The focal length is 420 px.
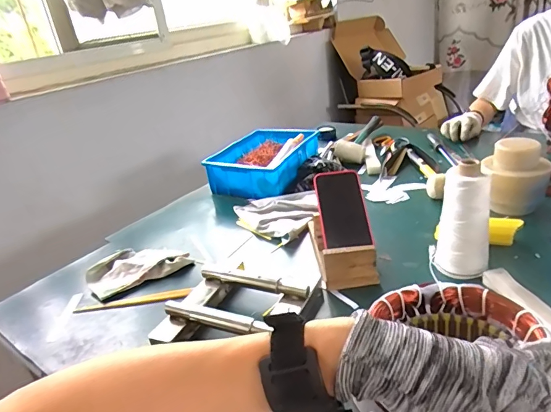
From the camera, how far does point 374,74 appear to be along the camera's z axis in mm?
1971

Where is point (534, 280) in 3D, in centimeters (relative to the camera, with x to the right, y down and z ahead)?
(37.7, 10.8, 60.9)

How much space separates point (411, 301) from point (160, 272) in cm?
47.9

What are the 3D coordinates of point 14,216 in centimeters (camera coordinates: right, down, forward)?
(-68.3, 2.7, 109.5)

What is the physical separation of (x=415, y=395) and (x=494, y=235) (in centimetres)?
51.8

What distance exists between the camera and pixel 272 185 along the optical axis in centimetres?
93.6

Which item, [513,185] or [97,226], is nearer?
[513,185]

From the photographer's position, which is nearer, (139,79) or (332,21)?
(139,79)

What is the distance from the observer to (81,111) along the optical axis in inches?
48.35

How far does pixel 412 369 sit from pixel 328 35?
1998 millimetres

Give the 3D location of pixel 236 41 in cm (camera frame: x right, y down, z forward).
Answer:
(-15.5, -65.4, 165.5)

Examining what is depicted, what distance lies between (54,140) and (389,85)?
1420mm

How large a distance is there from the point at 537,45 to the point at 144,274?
1.189 metres

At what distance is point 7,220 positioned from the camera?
1087mm

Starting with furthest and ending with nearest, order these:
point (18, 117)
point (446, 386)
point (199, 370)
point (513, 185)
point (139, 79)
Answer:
point (139, 79), point (18, 117), point (513, 185), point (199, 370), point (446, 386)

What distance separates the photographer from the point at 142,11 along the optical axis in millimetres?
1155

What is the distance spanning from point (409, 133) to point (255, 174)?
572mm

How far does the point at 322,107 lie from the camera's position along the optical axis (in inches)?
82.83

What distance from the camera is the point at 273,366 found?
0.247 m

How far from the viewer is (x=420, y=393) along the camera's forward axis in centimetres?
21.7

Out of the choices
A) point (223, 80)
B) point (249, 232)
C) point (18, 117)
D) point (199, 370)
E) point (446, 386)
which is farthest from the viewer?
point (223, 80)

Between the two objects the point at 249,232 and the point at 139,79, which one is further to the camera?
the point at 139,79

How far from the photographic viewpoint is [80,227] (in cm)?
118.4
